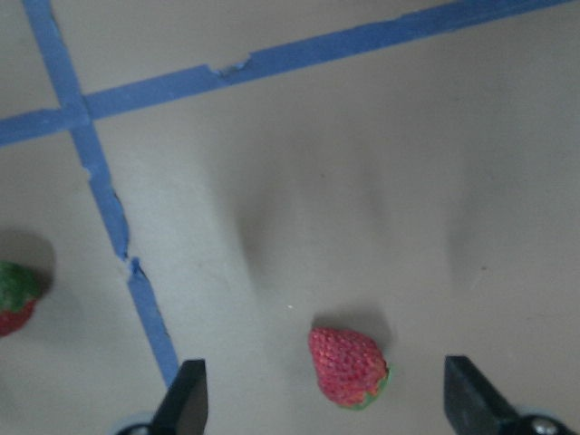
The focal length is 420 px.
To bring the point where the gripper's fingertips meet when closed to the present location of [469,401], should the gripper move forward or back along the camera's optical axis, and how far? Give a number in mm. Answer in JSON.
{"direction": "back", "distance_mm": 35}

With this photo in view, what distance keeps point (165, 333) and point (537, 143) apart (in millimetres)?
180

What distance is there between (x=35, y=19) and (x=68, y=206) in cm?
7.0

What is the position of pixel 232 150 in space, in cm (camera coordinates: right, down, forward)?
(-2.4, -2.7, 16.9)

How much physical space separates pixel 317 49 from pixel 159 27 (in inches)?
2.33

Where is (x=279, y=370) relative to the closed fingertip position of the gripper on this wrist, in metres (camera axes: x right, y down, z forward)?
(-0.018, 0.014, 0.039)

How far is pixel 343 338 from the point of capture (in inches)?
7.26

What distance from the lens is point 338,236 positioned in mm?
181

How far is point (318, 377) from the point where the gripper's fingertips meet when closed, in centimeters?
2.6

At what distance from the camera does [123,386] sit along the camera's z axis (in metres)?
0.20

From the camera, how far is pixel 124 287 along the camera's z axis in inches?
7.21

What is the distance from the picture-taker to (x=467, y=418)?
0.419ft

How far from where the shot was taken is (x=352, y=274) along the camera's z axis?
0.613ft

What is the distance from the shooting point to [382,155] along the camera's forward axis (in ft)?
0.56

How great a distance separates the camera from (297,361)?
199 mm

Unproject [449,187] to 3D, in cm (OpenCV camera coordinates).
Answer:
(6.7, -1.4, 17.7)

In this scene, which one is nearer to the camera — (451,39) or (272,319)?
(451,39)

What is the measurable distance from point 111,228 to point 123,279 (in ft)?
0.08

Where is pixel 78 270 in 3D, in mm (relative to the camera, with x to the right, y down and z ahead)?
(-91, 22, 180)

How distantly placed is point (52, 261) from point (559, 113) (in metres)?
0.22

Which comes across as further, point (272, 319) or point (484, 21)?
point (272, 319)

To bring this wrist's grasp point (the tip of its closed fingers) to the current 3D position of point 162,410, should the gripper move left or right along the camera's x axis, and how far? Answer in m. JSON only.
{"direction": "left", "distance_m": 0.047}

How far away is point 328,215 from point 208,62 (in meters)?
0.08

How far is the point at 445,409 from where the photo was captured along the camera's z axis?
14.7 centimetres
